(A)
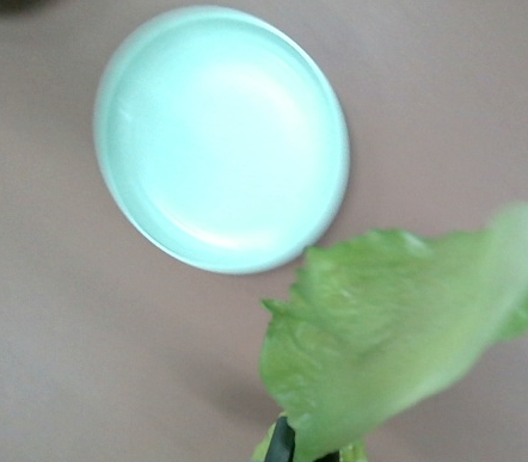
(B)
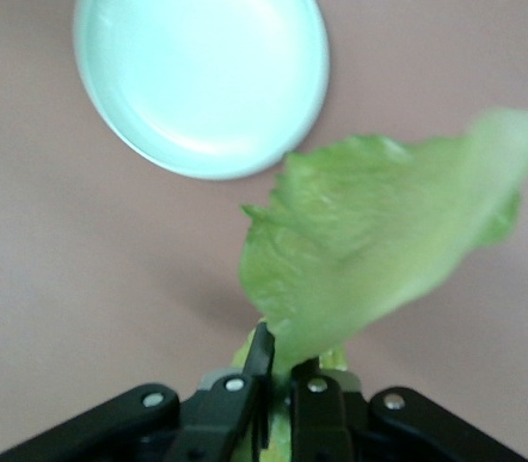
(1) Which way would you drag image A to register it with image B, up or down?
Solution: up
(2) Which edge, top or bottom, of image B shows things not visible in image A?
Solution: bottom
